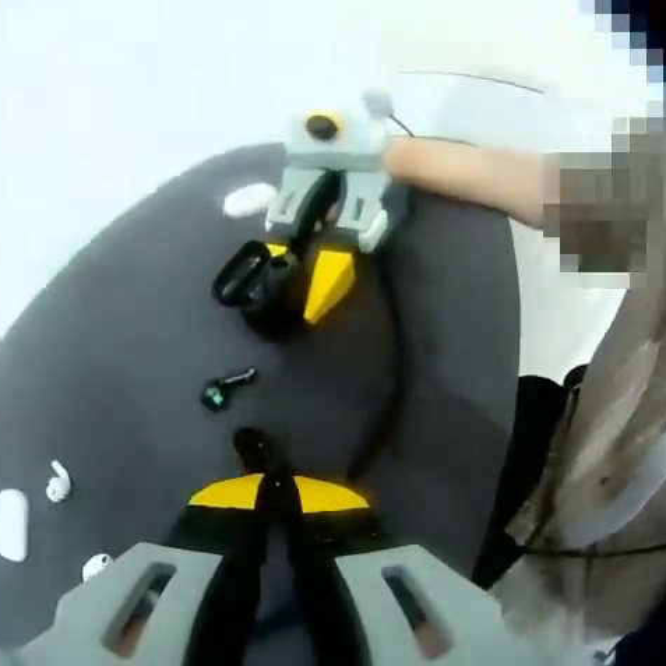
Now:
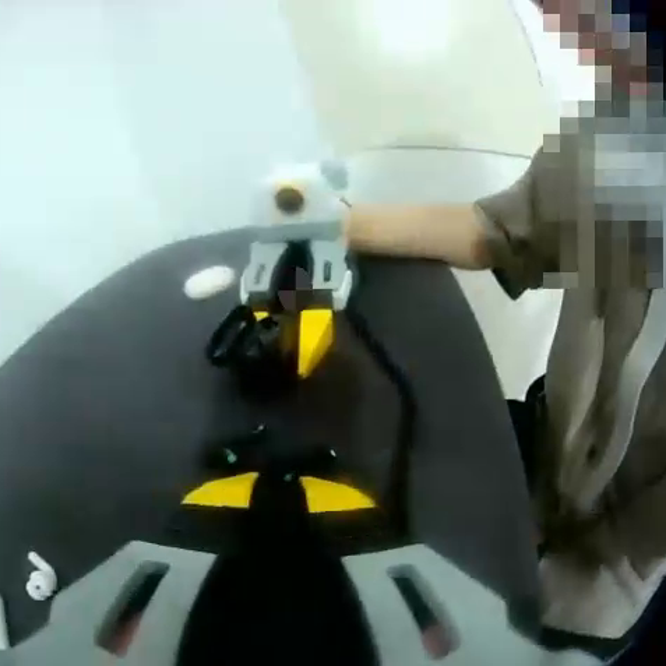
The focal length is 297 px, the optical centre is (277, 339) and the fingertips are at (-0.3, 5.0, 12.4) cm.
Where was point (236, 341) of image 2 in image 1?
[246, 278]
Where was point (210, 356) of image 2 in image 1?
[217, 293]
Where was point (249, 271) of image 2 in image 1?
[277, 199]
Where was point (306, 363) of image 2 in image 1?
[315, 310]
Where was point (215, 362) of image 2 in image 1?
[222, 299]
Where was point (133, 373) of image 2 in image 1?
[158, 295]
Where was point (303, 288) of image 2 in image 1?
[330, 224]
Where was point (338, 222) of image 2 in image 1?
[378, 156]
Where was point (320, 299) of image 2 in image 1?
[344, 239]
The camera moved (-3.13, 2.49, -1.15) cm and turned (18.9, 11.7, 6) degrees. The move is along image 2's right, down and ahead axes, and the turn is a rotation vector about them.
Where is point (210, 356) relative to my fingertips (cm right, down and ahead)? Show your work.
Match in image 1: (217, 293)
Lens distortion: small
Corrected for the turn = (217, 293) rotated by (-18.9, -11.7, -6) degrees = (149, 403)
Shift in x = 149 - 210 = -61 px
Pixels from centre = 149 - 277 = -128 px
Depth = (focal length × move right - pixels from centre × move ahead) / shift = (297 × (-3.13) - (-128) × (-1.15)) / (-61) = (-929.61 - 147.2) / (-61) = -1076.81 / (-61) = 17.7 cm
Right of the camera = (x - centre x) × depth / focal length = (210 - 277) × 17.7 / 297 = -4.0 cm
Down from the camera = (y - centre y) × depth / focal length = (356 - 339) × 17.7 / 297 = 1.0 cm
From the fingertips = (right, down, depth) - fingertips = (-4.0, 1.0, 17.7) - (-0.3, 5.0, 12.4) = (-3.7, -4.0, 5.3) cm
Between the fingers? no
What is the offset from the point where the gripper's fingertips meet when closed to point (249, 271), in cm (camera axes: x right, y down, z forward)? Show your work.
Match in image 1: (277, 199)
Lens distortion: small
Corrected for the turn = (277, 199) rotated by (-18.9, -11.7, -6) degrees = (209, 308)
Shift in x = 209 - 249 = -40 px
Pixels from centre = 209 - 277 = -68 px
Depth = (focal length × move right - pixels from centre × move ahead) / shift = (297 × (-3.13) - (-68) × (-1.15)) / (-40) = (-929.61 - 78.2) / (-40) = -1007.81 / (-40) = 25.2 cm
Right of the camera ≈ -2.5 cm
Down from the camera ≈ -5.9 cm
From the fingertips = (right, down, depth) - fingertips = (-2.5, -5.9, 25.2) - (-0.3, 5.0, 12.4) = (-2.2, -10.9, 12.8) cm
Between the fingers? no
